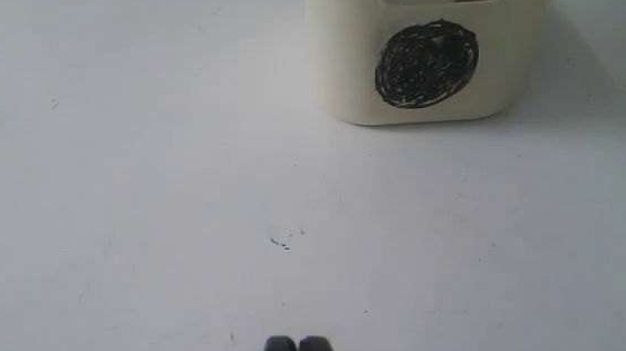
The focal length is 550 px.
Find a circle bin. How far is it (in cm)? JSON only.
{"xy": [425, 55], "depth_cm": 34.9}
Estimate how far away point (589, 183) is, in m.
0.346
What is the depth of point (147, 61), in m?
0.509
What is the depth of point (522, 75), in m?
0.377
